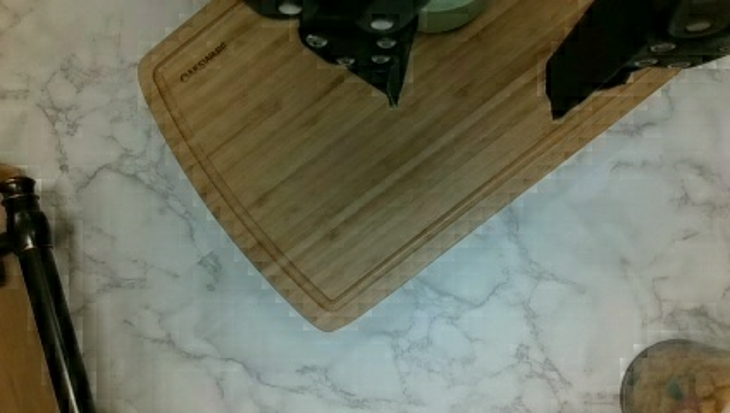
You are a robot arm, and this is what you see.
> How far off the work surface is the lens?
The camera is at 445 mm.
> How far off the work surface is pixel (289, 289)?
It's 17 mm up.
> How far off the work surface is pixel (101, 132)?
Its height is 0 mm.
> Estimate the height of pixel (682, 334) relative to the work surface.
Its height is 0 mm.
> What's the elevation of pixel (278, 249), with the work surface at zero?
It's 18 mm up.
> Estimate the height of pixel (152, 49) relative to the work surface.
Its height is 18 mm.
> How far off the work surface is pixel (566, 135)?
Its height is 15 mm.
